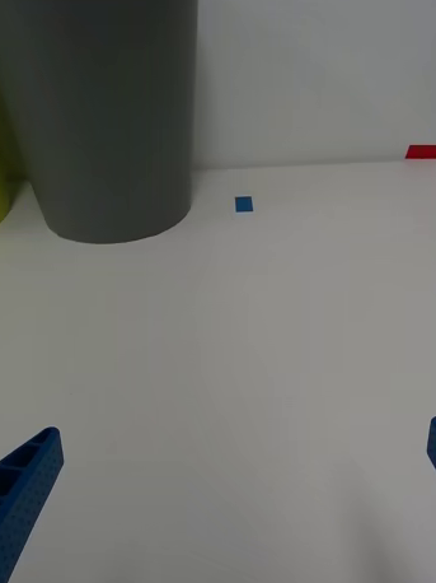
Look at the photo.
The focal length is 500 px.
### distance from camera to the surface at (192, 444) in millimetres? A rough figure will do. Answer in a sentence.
It's 298 mm away.

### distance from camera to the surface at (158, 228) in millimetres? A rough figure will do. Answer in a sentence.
The surface at (158, 228) sits about 513 mm away.

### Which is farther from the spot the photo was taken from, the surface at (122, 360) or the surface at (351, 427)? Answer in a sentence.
I think the surface at (122, 360).

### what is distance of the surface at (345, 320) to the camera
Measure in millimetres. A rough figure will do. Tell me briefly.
Roughly 383 mm from the viewpoint.

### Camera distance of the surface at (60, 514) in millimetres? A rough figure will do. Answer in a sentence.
It's roughly 267 mm from the lens.

